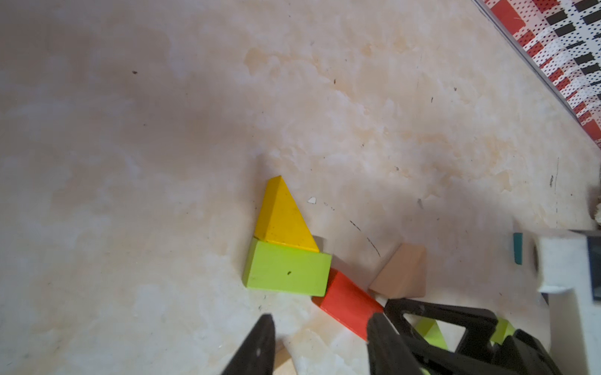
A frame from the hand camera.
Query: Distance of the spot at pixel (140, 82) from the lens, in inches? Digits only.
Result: 6.4
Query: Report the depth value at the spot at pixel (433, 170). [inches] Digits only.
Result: 10.5
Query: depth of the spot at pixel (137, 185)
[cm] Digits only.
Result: 16.0
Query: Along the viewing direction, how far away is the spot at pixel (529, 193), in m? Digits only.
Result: 0.349
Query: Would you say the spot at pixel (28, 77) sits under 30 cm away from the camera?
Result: Yes.
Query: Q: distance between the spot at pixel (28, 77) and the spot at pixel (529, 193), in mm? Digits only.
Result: 529
